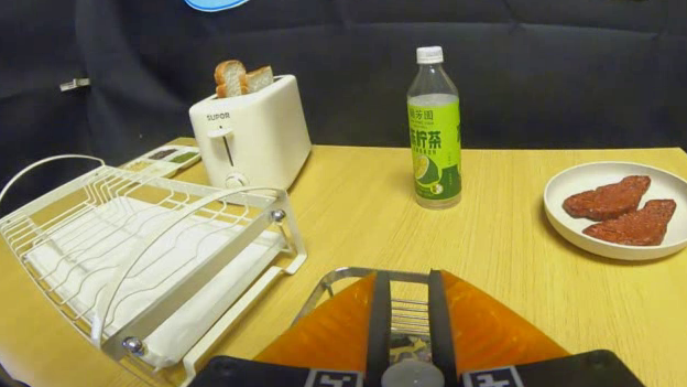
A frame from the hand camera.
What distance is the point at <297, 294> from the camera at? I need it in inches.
13.1 in.
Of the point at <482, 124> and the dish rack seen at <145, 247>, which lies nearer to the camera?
The dish rack seen at <145, 247>.
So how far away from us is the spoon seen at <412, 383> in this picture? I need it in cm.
7.6 cm.
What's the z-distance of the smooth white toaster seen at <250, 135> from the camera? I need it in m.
0.452 m.
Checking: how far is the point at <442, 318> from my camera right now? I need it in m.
0.111 m.
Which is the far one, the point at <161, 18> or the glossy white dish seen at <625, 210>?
The point at <161, 18>.
